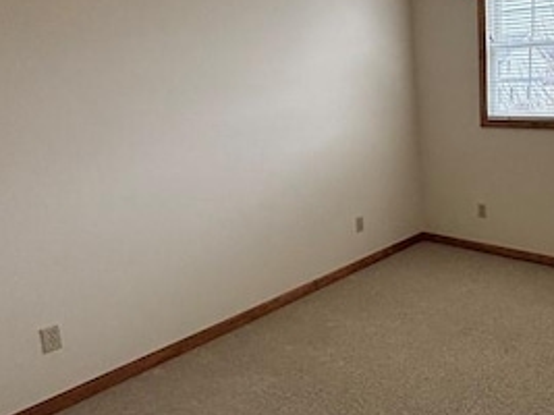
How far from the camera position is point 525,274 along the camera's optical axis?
3380 mm

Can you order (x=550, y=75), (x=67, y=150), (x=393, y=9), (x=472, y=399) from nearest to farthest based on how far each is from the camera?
(x=472, y=399) < (x=67, y=150) < (x=550, y=75) < (x=393, y=9)

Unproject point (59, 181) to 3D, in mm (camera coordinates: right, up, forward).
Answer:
(-854, 125, 2665)

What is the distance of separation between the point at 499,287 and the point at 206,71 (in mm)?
2117

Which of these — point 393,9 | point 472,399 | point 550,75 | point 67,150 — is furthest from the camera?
point 393,9

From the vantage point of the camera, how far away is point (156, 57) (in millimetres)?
2828

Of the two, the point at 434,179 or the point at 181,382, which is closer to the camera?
the point at 181,382

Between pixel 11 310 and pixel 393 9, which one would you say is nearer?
pixel 11 310

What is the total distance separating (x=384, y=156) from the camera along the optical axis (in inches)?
155

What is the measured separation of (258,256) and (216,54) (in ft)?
3.77

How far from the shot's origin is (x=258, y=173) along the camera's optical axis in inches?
129

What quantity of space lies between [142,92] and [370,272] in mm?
1897

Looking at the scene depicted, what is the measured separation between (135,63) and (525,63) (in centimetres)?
232

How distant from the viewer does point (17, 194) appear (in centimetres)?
257

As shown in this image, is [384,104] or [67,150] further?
[384,104]

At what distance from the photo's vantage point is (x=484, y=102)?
3.57 meters

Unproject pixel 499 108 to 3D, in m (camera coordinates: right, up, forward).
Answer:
(1.54, 0.69, 3.52)

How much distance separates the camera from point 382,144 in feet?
12.8

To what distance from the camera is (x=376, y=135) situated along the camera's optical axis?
384 centimetres

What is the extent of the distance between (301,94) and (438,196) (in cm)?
146

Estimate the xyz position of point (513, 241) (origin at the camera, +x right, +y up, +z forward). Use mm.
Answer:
(1691, -250, 3663)

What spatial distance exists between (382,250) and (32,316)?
2.24 m

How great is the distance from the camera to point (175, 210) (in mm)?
3001
